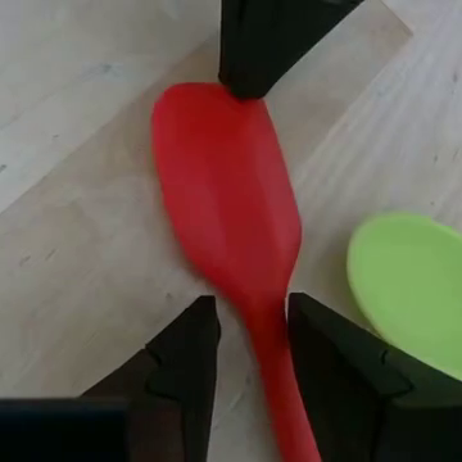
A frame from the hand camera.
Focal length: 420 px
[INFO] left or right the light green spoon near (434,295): Right
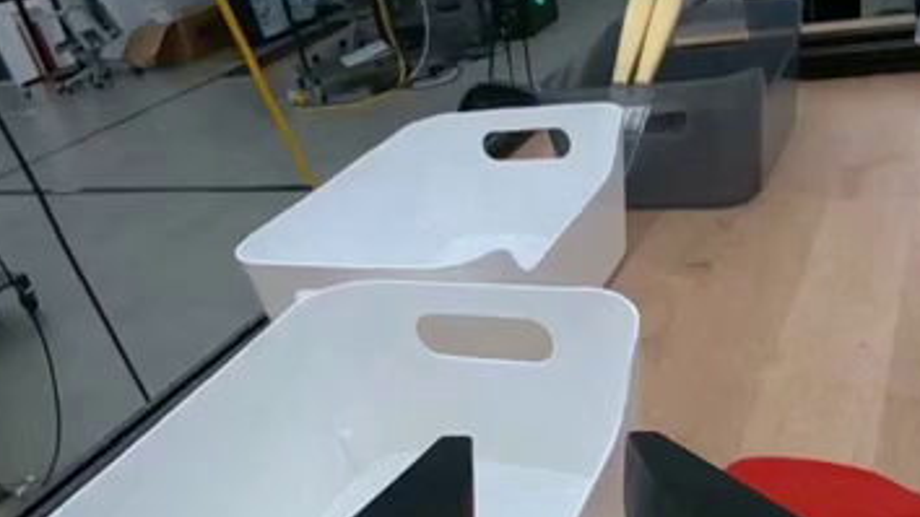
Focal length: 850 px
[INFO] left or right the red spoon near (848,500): Right
